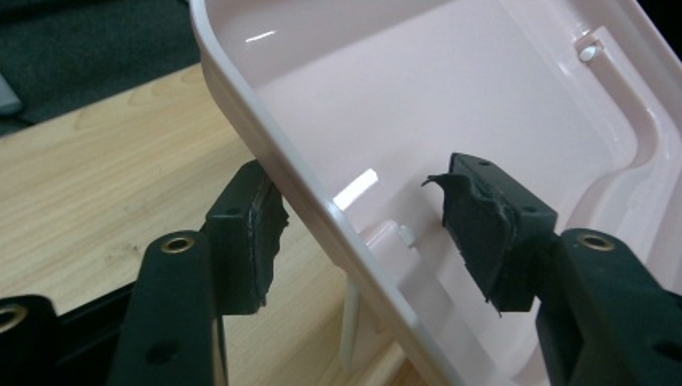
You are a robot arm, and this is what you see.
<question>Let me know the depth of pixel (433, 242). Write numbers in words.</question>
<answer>Thirteen centimetres</answer>
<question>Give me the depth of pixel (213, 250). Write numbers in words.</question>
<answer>Eight centimetres</answer>
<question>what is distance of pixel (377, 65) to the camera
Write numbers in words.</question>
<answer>Fifteen centimetres</answer>
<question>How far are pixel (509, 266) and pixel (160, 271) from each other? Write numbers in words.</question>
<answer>Seven centimetres</answer>
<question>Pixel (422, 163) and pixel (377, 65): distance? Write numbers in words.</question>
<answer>Five centimetres</answer>
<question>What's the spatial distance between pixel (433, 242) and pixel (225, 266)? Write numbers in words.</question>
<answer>Eight centimetres</answer>
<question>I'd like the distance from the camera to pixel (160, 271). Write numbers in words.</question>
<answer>Seven centimetres</answer>
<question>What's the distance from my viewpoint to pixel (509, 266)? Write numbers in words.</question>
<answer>Eight centimetres</answer>
